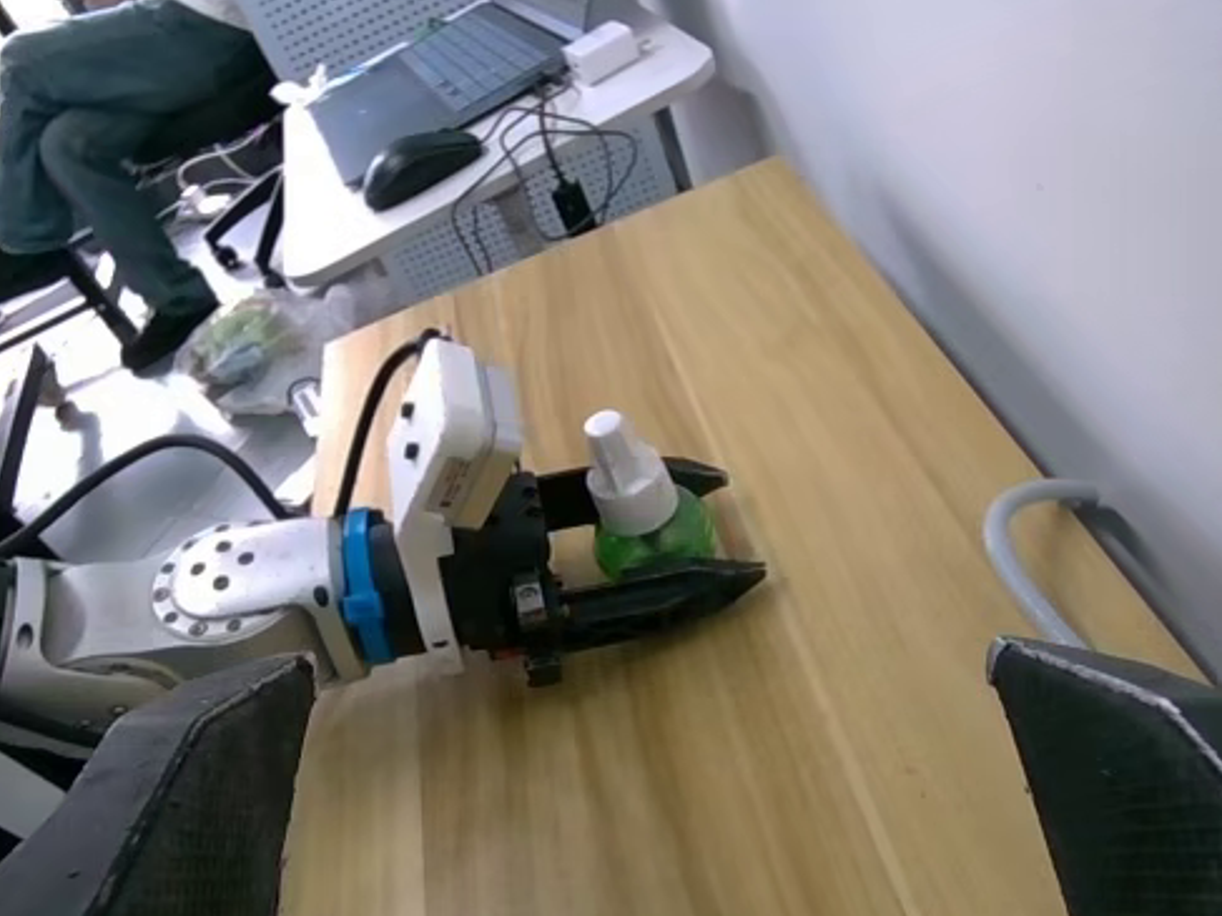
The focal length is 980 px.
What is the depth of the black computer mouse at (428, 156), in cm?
84.5
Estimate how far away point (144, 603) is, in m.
0.34
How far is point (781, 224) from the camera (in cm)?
53.8
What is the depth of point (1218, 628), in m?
0.33
